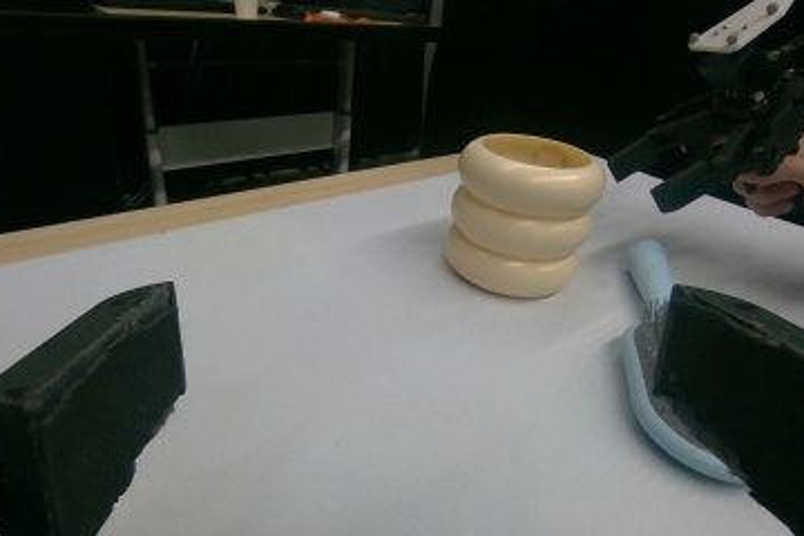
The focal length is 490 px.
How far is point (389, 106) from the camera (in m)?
2.44
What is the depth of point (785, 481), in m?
0.07
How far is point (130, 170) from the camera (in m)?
1.63
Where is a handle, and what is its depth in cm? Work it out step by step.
Position in the image: (646, 255)
Endpoints: (633, 276), (669, 266)
Apparent span = √((669 - 633)² + (276 - 266)²) = 37 px
Real span ≈ 2.8 cm
Distance from the camera = focal length × real span / apparent span = 490 × 2.8 / 37 = 37.1 cm
